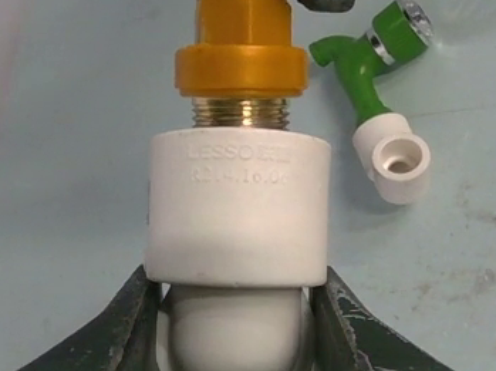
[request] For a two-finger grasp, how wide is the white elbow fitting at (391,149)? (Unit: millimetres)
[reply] Roughly 37 millimetres.
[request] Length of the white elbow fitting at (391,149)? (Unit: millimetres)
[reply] It comes to about 59 millimetres.
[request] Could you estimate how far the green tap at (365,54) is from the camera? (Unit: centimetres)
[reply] Depth: 41.7 centimetres.
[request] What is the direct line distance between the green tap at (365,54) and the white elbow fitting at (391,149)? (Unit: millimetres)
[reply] It's about 84 millimetres.
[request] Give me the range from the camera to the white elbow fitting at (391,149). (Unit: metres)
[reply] It's 0.370 metres away.
